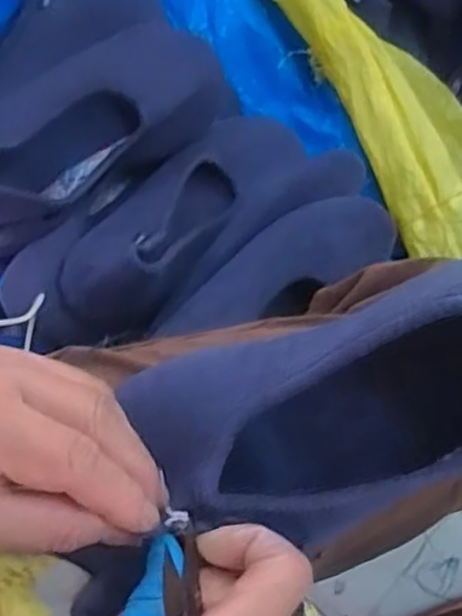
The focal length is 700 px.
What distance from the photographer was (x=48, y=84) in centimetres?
58.6

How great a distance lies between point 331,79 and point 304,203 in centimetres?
19.6

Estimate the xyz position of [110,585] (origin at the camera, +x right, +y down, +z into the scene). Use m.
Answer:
(-0.047, 0.112, 0.290)

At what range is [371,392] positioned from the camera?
300 mm

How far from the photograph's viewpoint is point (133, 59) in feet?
1.97

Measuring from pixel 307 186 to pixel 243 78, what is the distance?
0.761ft

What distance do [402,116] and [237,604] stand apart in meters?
0.53

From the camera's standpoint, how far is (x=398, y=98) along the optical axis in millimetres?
671

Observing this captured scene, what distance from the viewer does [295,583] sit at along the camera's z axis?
25.4 cm

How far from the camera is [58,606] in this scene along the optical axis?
0.29 metres

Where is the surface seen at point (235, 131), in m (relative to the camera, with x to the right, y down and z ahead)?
(0.006, -0.159, 0.636)

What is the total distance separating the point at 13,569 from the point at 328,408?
0.467 feet

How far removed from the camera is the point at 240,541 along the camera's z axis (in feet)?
0.90

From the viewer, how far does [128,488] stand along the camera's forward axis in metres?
0.28

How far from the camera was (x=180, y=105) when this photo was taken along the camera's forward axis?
57.9 cm

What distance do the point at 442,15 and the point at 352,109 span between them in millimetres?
210

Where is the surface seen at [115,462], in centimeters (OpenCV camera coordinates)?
(-4.2, 5.8, 27.0)

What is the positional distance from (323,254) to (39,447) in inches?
13.52
